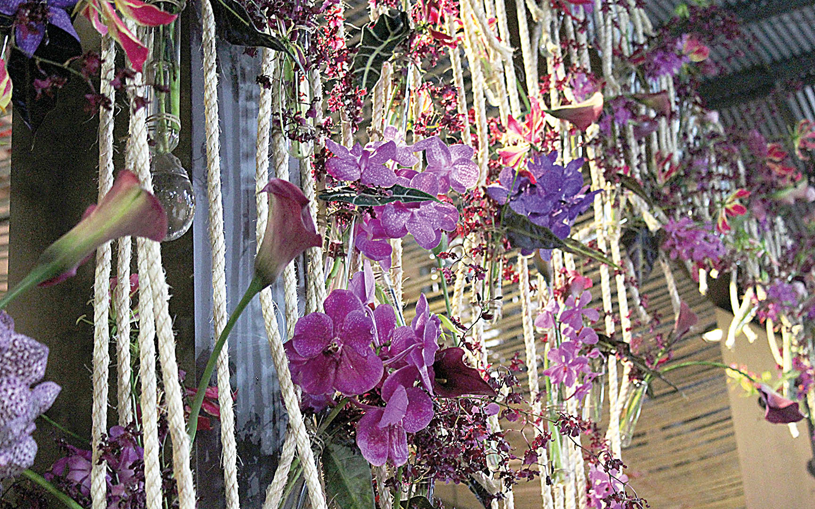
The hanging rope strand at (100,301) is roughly 12 mm across.
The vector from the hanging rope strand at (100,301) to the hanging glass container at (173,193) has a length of 134 mm.
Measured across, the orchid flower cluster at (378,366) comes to 159 mm.
